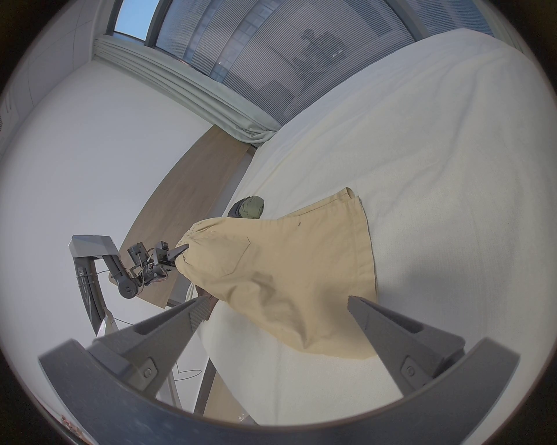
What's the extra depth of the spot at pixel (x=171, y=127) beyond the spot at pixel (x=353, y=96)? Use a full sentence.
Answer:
Subtracting the depth of the spot at pixel (x=353, y=96) from that of the spot at pixel (x=171, y=127) gives 49.4 cm.
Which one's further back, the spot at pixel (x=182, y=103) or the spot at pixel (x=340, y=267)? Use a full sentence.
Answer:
Of the spot at pixel (x=182, y=103) and the spot at pixel (x=340, y=267), the more remote from the camera is the spot at pixel (x=182, y=103).
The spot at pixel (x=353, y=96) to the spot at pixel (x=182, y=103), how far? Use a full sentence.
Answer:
The actual distance between the spot at pixel (x=353, y=96) and the spot at pixel (x=182, y=103) is close to 139.6 cm.
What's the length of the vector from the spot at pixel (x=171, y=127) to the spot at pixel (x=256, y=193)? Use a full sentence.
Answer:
The distance separating the spot at pixel (x=171, y=127) and the spot at pixel (x=256, y=193) is roughly 104.8 cm.
